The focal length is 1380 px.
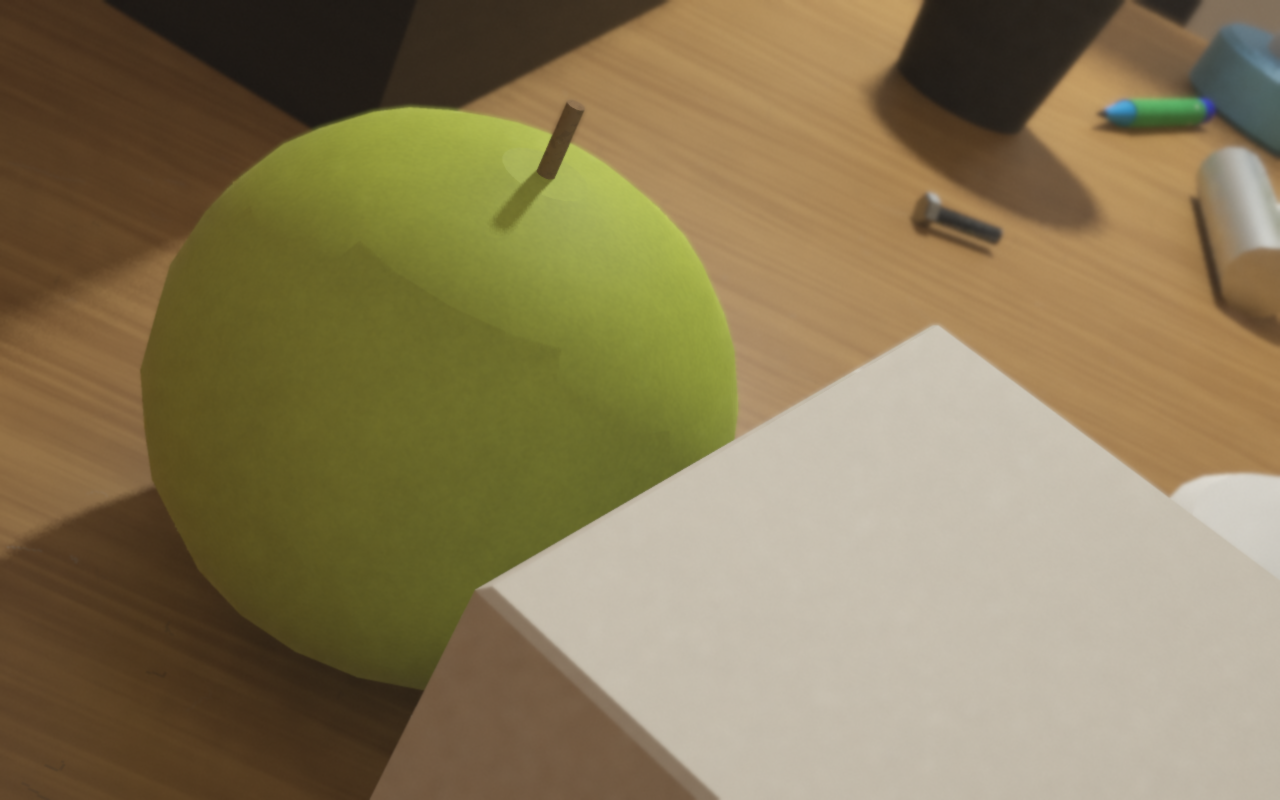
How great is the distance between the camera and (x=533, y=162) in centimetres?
17.6

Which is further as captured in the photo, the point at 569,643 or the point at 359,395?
the point at 359,395

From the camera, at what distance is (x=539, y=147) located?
181mm

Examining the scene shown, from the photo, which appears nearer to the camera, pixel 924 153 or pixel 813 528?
pixel 813 528

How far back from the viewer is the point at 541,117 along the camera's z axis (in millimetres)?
372

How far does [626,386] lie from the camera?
0.16 metres

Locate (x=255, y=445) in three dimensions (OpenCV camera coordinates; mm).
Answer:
(-44, 5, 159)

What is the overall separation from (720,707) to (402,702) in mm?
104

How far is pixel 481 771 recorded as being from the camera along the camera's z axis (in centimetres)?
11.1

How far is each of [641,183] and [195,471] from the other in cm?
21.8

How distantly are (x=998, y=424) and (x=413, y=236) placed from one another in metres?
0.07

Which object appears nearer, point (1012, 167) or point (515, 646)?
point (515, 646)

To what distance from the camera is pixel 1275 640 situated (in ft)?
0.49

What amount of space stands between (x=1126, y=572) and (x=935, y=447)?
2.4 cm

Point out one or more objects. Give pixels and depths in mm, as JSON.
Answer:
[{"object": "bolt", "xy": [953, 220], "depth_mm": 426}]

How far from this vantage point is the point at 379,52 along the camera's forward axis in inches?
11.87

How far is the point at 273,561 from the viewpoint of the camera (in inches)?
6.45

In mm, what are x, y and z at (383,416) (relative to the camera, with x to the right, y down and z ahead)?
(-29, 2, 155)
